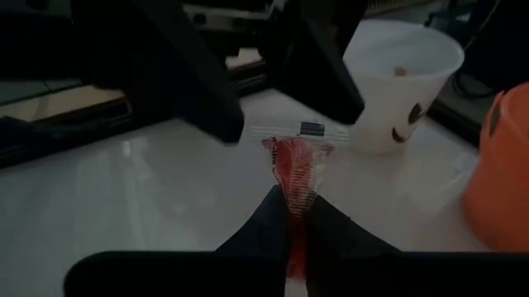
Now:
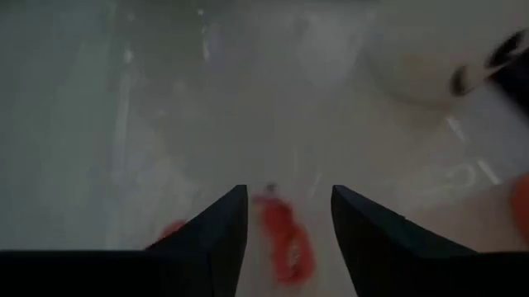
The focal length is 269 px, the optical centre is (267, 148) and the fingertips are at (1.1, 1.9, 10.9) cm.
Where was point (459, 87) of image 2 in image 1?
[399, 138]
